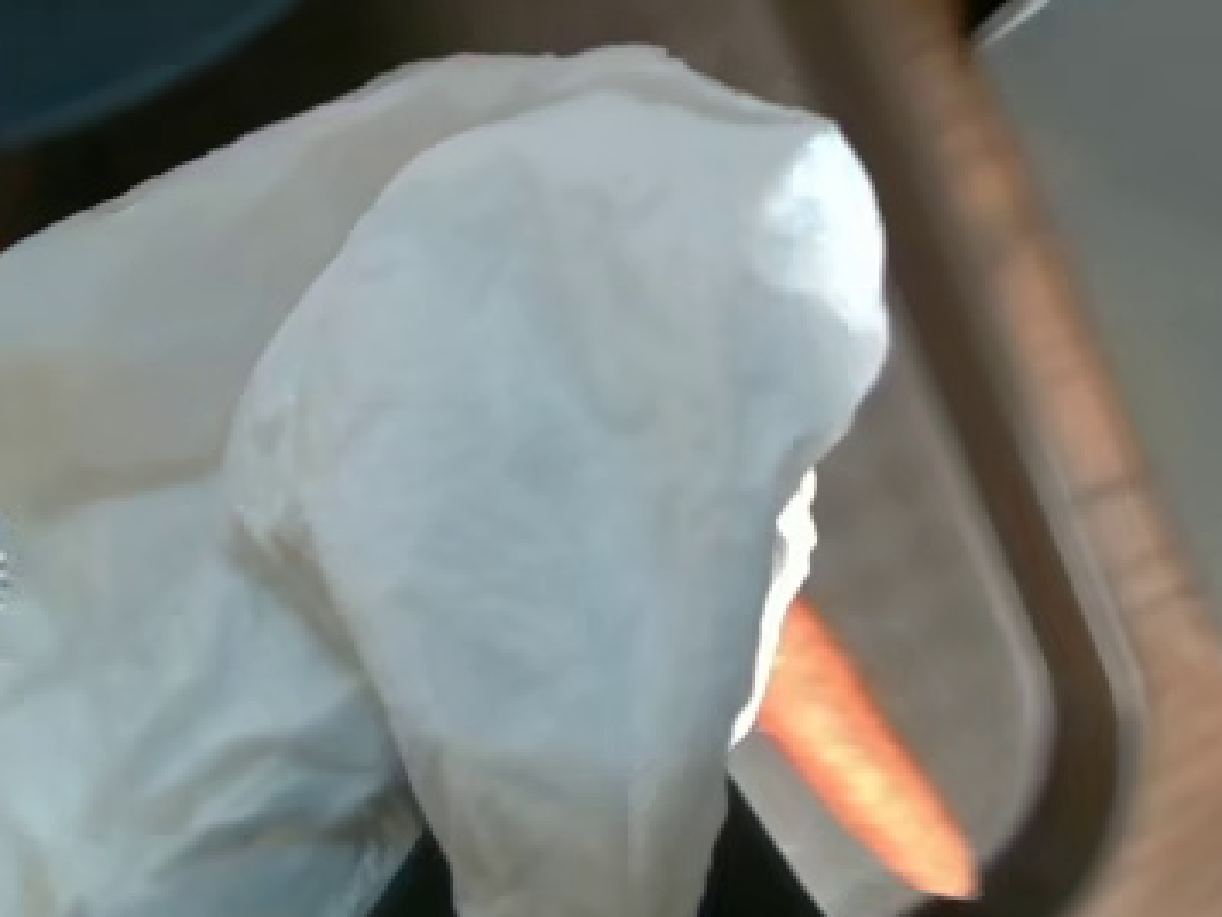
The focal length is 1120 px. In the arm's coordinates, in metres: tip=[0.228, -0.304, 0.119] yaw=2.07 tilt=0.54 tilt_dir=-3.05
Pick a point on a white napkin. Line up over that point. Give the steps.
White napkin: pixel (461, 472)
Spot straight below the gripper: (429, 552)
Offset right in the image ≈ -0.009 m (measured in the arm's xy plane; from this camera angle, the point appears right of the landing spot)
Offset up in the image ≈ 0.024 m
Image right, in the arm's axes = (cos(yaw), sin(yaw)) = (cos(2.07), sin(2.07)) = (-0.479, 0.878)
Image up, in the arm's axes = (-sin(yaw), cos(yaw)) = (-0.878, -0.479)
Move = offset right * image right + offset up * image up = -0.009 * (-0.479, 0.878) + 0.024 * (-0.878, -0.479) = (-0.017, -0.019) m
New position = tip + move = (0.228, -0.304) + (-0.017, -0.019) = (0.211, -0.323) m
Length of the move = sqrt((-0.017)^2 + (-0.019)^2) = 0.025 m
Lined up already (within 0.02 m)? 0.025 >= 0.02, so no
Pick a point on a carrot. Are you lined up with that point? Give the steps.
Carrot: pixel (822, 719)
Spot straight below the gripper: (429, 552)
Offset right in the image ≈ 0.070 m
Offset up in the image ≈ -0.029 m
Image right, in the arm's axes = (cos(yaw), sin(yaw)) = (cos(2.07), sin(2.07)) = (-0.479, 0.878)
Image up, in the arm's axes = (-sin(yaw), cos(yaw)) = (-0.878, -0.479)
Move = offset right * image right + offset up * image up = 0.070 * (-0.479, 0.878) + (-0.029) * (-0.878, -0.479) = (-0.008, 0.075) m
New position = tip + move = (0.228, -0.304) + (-0.008, 0.075) = (0.220, -0.229) m
Length of the move = sqrt((-0.008)^2 + 0.075^2) = 0.075 m
Lined up (within 0.02 m)? 0.075 >= 0.02, so no
